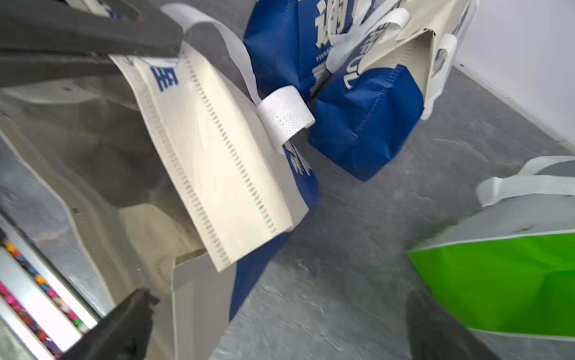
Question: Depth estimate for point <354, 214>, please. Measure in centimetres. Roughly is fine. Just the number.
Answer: 44

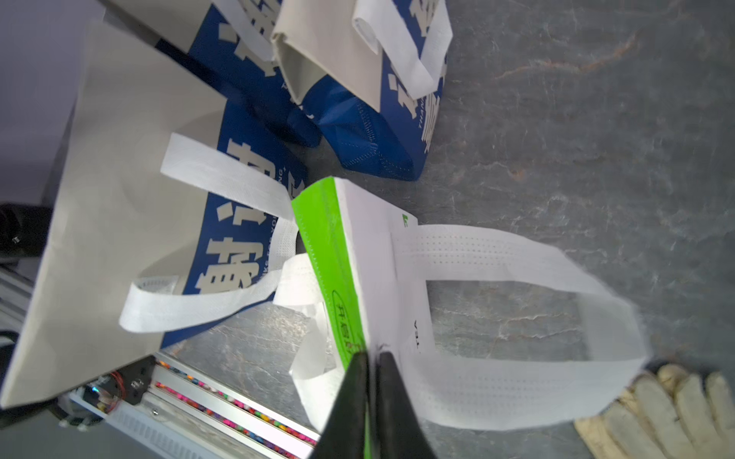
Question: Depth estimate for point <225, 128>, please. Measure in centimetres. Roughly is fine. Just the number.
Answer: 21

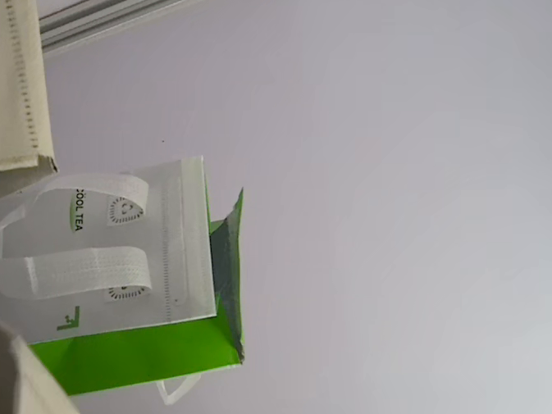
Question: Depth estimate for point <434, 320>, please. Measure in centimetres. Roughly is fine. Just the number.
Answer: 72

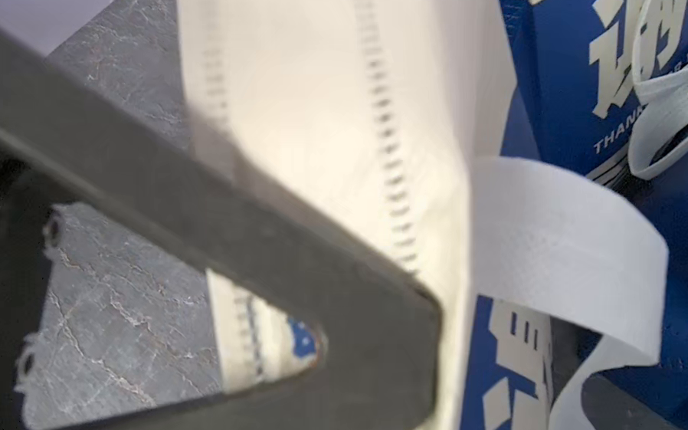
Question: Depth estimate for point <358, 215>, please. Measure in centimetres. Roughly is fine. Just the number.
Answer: 7

